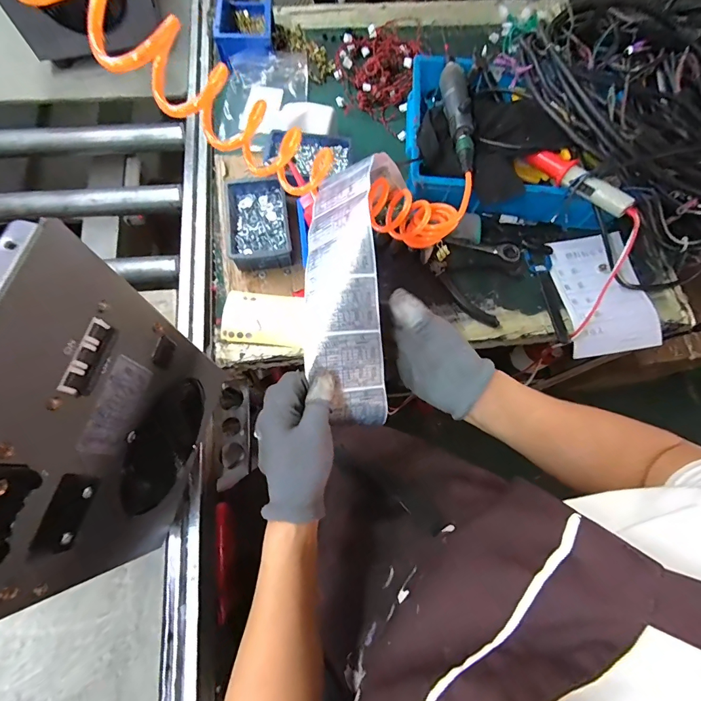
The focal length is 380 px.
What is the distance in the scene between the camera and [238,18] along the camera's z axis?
761mm

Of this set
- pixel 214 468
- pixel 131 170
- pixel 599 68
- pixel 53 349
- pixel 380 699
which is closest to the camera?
pixel 380 699

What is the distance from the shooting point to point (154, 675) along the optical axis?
0.459 meters

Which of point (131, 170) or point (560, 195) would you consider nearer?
point (560, 195)

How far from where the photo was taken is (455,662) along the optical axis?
0.190 metres

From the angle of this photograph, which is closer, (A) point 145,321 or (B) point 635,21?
(A) point 145,321

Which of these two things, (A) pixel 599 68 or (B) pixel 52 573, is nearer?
(B) pixel 52 573

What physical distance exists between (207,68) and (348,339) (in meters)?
0.781

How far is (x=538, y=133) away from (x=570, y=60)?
0.159 m

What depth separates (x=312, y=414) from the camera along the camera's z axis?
1.033 feet

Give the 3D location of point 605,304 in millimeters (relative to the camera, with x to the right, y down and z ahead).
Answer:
(414, -75, 610)

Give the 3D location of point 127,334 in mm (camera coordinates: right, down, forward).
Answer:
(-171, -12, 289)

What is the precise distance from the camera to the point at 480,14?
795mm

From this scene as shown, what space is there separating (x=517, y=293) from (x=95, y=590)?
72.6cm

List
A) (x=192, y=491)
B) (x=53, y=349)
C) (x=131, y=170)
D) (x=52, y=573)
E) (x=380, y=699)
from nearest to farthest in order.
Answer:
(x=380, y=699) → (x=53, y=349) → (x=52, y=573) → (x=192, y=491) → (x=131, y=170)

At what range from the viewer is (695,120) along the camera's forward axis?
59.7cm

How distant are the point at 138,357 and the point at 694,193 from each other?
2.544ft

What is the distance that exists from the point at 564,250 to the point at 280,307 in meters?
0.490

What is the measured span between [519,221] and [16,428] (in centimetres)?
69.6

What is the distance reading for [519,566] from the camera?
203mm

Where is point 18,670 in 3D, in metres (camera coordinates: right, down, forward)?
(-0.403, 0.388, 0.456)

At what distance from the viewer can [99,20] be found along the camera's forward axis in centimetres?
28.0

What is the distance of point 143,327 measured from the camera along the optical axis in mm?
311
